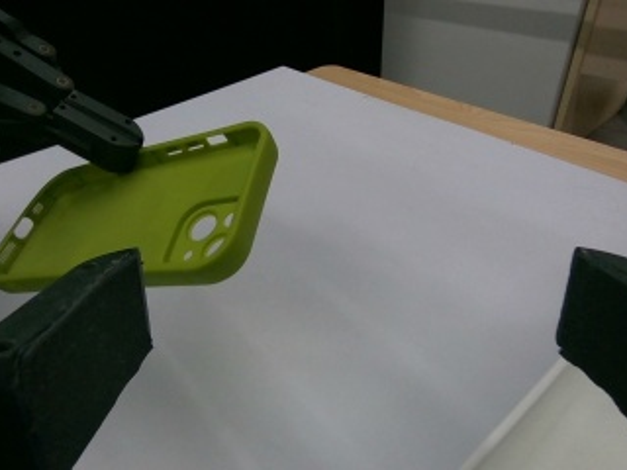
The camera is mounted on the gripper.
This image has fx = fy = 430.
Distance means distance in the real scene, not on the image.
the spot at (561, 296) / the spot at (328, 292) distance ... 0.155 metres
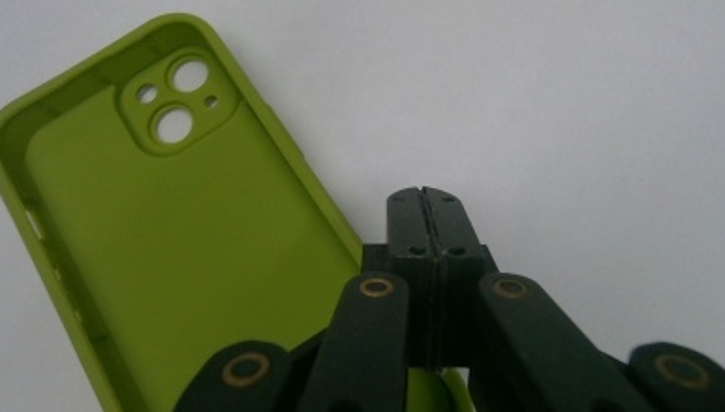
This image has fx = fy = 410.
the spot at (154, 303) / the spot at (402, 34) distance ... 0.112 metres
